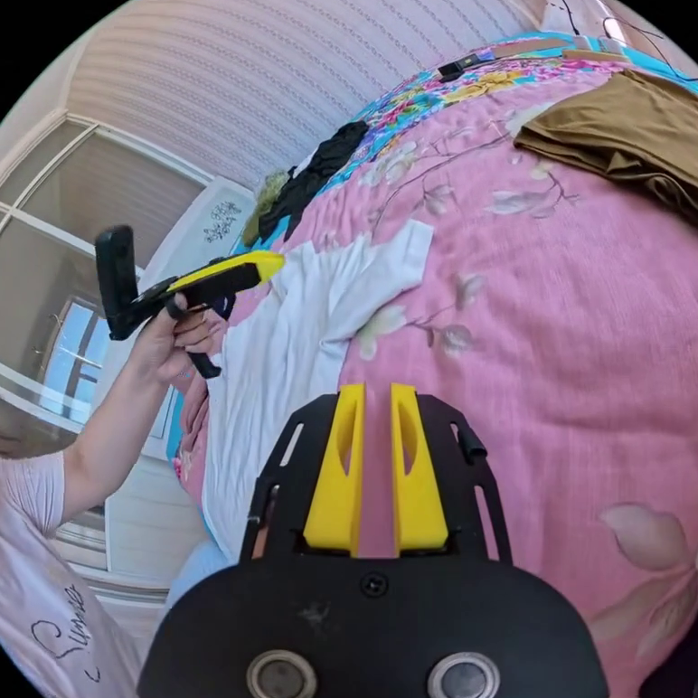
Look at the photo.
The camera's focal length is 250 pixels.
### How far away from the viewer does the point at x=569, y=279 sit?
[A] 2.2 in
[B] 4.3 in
[B] 4.3 in

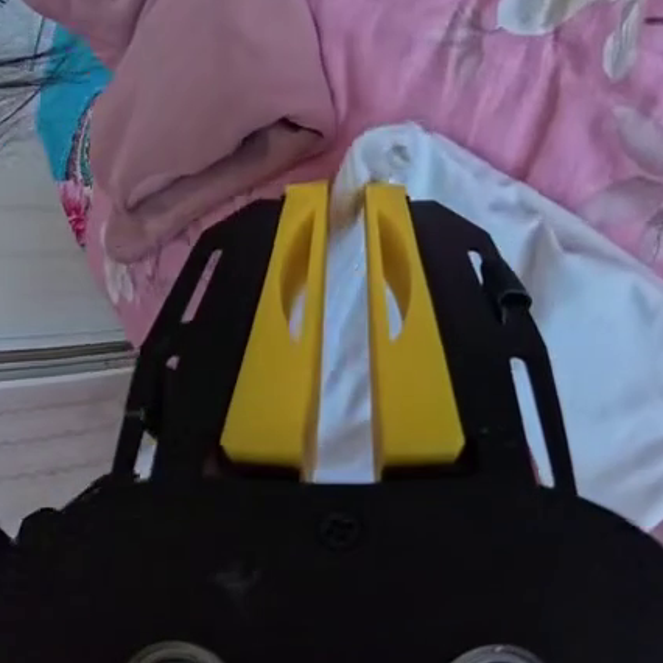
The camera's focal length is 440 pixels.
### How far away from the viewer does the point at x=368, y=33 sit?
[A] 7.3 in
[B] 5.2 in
[A] 7.3 in

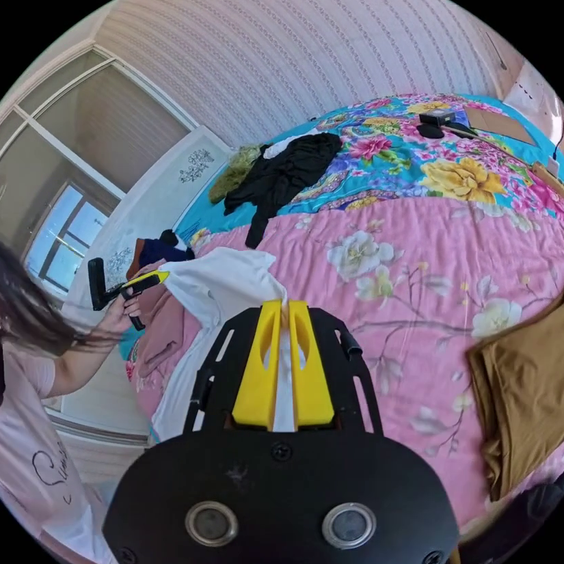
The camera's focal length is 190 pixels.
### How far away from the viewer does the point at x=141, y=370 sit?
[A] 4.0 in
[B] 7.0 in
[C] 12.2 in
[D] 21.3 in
[D] 21.3 in

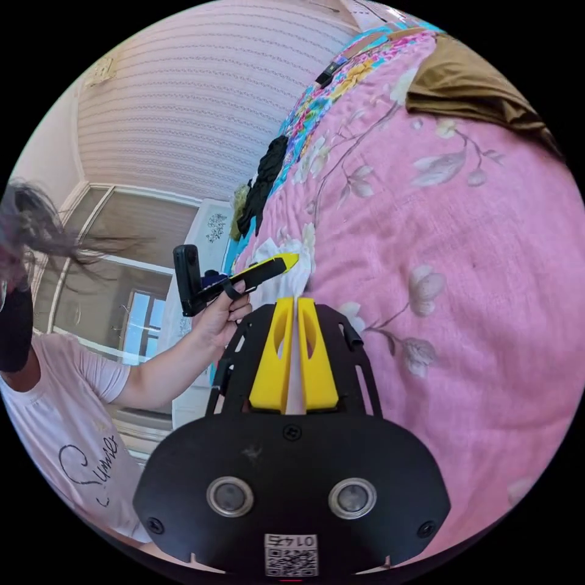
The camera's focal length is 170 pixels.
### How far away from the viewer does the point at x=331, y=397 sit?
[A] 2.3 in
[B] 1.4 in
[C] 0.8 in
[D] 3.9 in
[A] 2.3 in

